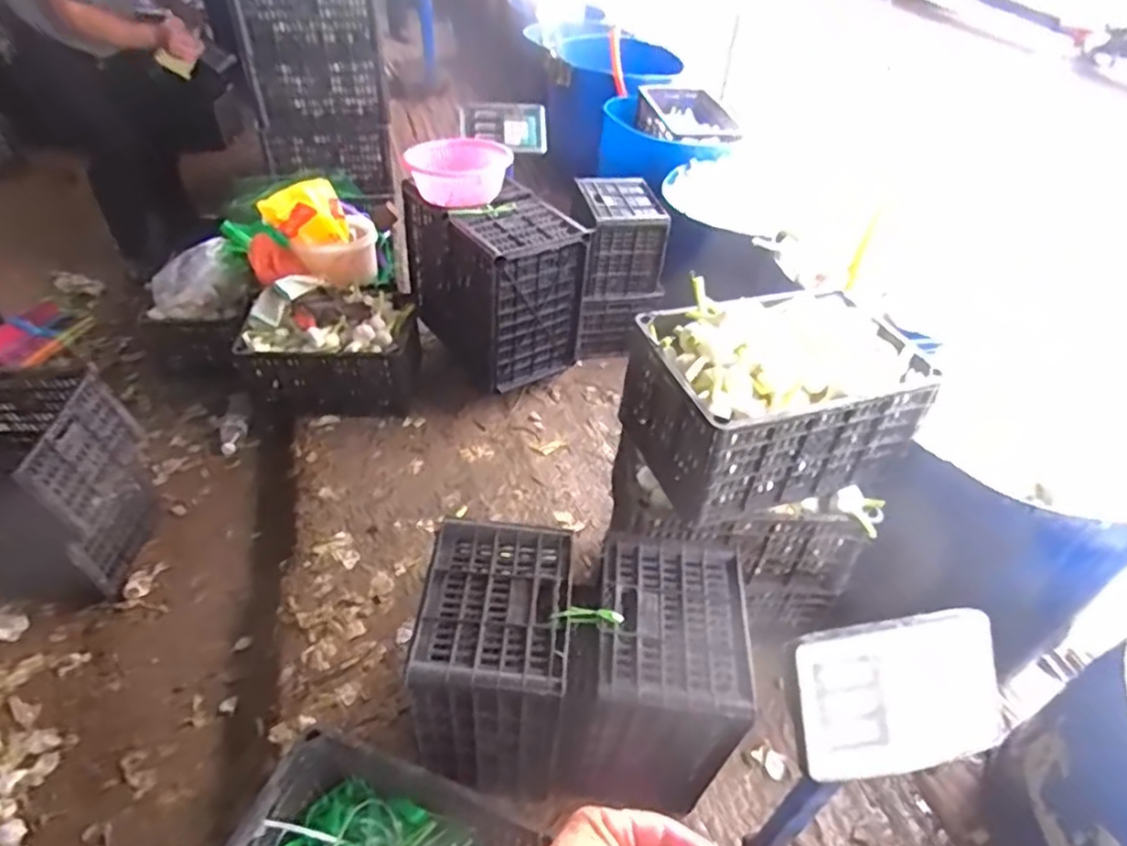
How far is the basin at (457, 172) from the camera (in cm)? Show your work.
Edge pixels: (402, 162), (513, 162)
Actual span ≈ 28.6 cm
Span in the image = 513 − 402 = 111 px
Focal length ≈ 680 px
Distance from the camera = focal length × actual span / span in the image = 680 × 28.6 / 111 = 175.2 cm
